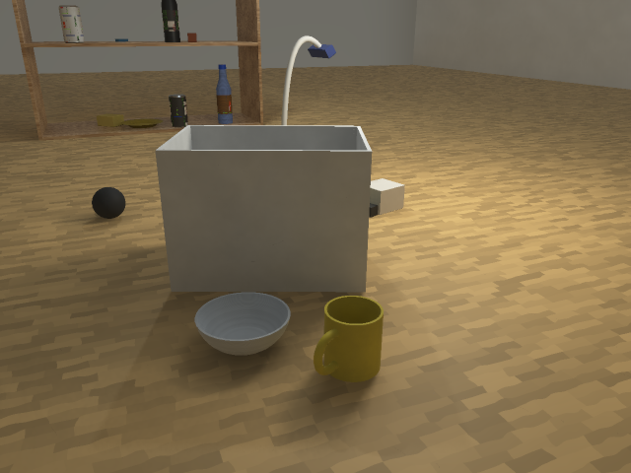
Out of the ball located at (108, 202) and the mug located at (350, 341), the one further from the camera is the ball.
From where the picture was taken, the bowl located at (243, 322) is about 70 cm away.
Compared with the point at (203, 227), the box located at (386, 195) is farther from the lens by 37 cm.
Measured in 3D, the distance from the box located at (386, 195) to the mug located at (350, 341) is 60 cm.
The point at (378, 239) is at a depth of 99 cm.
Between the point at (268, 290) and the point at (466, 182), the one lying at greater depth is the point at (466, 182).
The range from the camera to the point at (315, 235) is 76 cm.
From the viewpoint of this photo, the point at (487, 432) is 52 cm away.
